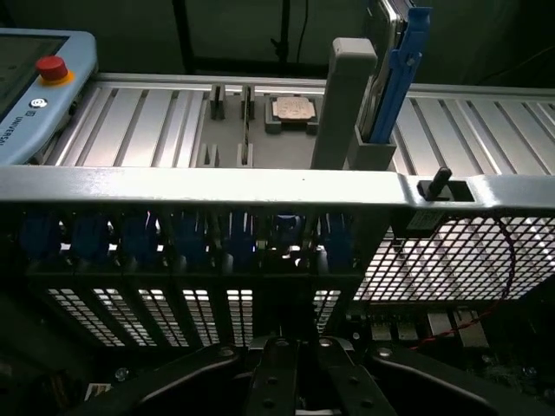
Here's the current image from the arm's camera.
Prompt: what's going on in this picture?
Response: a camera looks down past dark gripper parts at a metal rack with slotted panels, a few grey fixtures, a tall blue and grey part standing up, and part of a light blue control device with a red button.

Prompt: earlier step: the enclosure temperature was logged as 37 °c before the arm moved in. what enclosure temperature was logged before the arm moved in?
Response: 37 °c

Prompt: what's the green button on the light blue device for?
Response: the button's actually red, not green, and its purpose isn't labelled in view

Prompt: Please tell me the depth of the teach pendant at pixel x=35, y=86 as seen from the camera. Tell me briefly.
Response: 38.2cm or so.

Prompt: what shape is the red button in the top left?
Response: it's round, like a short cylinder.

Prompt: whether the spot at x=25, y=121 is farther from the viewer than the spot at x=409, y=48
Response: yes

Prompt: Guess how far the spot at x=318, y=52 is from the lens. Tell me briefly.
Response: Approximately 153.2cm.

